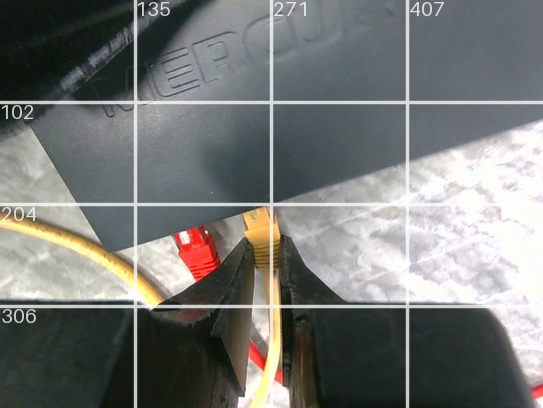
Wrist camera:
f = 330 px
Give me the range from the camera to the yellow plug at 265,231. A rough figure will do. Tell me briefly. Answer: 135 millimetres from the camera.
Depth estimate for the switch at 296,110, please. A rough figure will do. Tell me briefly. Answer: That's 104 millimetres.
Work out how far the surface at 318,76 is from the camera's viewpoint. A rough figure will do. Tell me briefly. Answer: It's about 100 millimetres away.
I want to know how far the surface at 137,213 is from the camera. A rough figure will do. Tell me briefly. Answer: Estimated at 117 millimetres.
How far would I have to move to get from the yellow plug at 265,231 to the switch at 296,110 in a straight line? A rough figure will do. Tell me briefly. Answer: It comes to 52 millimetres.
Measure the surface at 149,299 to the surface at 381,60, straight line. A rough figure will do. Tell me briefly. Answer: About 137 millimetres apart.
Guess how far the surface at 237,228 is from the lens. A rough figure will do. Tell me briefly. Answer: Roughly 148 millimetres from the viewpoint.
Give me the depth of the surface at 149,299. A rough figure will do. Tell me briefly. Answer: About 154 millimetres.
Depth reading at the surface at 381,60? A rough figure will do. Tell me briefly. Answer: About 99 millimetres.
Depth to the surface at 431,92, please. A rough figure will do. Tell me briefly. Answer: Roughly 103 millimetres from the viewpoint.
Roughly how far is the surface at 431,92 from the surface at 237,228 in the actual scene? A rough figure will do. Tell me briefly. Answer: Estimated: 92 millimetres.
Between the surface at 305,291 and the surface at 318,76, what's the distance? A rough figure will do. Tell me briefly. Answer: Somewhere around 63 millimetres.
